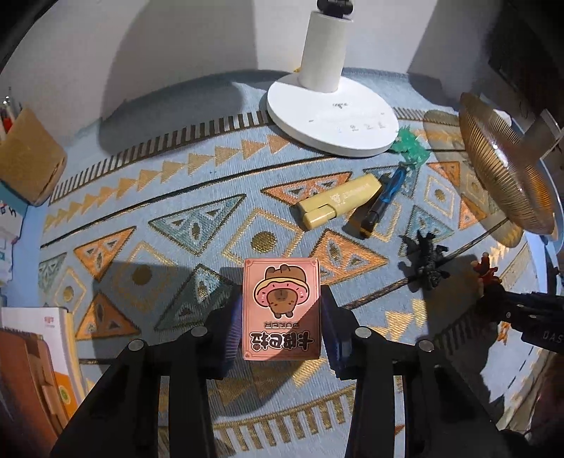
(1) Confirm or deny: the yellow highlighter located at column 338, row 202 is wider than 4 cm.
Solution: No
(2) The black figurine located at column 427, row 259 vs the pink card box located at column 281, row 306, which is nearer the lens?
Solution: pink card box
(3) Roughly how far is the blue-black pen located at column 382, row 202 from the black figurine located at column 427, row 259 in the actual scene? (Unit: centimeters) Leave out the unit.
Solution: 6.2
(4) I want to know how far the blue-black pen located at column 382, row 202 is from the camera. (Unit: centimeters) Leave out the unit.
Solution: 15.4
